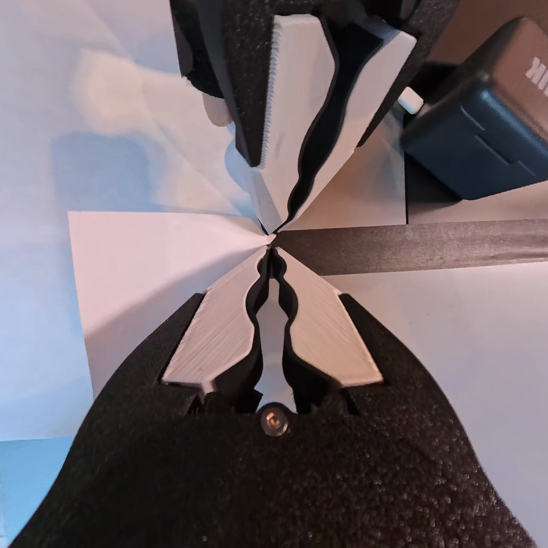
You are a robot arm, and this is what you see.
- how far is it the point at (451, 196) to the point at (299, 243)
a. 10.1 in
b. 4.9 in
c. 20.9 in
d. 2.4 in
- b
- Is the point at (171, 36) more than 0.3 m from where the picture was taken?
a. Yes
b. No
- b
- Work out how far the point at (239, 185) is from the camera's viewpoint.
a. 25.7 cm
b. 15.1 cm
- b
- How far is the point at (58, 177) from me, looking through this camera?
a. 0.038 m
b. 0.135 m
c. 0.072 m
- b
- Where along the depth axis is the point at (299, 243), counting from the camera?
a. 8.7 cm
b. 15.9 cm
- b
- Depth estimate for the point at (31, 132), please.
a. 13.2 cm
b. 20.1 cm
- a
